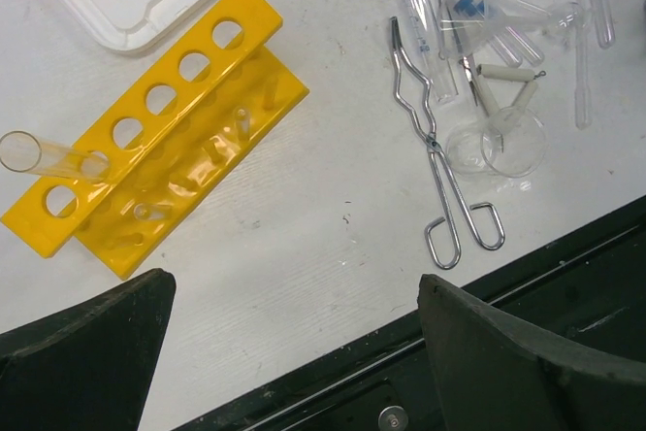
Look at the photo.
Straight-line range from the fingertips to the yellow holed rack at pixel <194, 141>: 24.8 cm.
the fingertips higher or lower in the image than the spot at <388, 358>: Higher.
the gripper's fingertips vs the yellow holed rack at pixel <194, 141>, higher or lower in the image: Lower.
